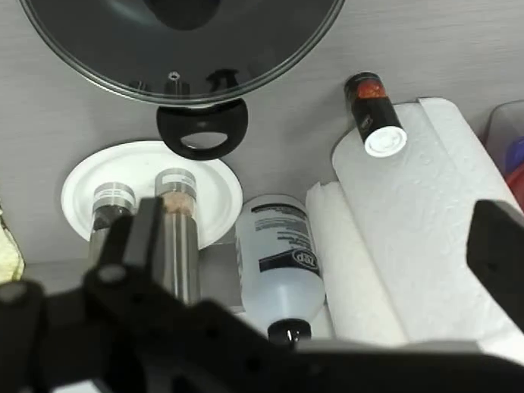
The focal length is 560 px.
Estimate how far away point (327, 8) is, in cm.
43.6
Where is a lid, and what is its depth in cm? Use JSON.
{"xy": [270, 17], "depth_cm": 47.0}
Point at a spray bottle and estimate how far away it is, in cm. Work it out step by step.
Pixel: (281, 253)
Edges: (239, 274), (318, 265)
Apparent size = sqrt((318 - 239)^2 + (274 - 265)^2) = 80 px
Actual size ≈ 9.5 cm
Distance = focal length * actual size / apparent size = 560 * 9.5 / 80 = 66.5 cm
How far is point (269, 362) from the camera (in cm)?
8.4
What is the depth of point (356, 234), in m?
0.605
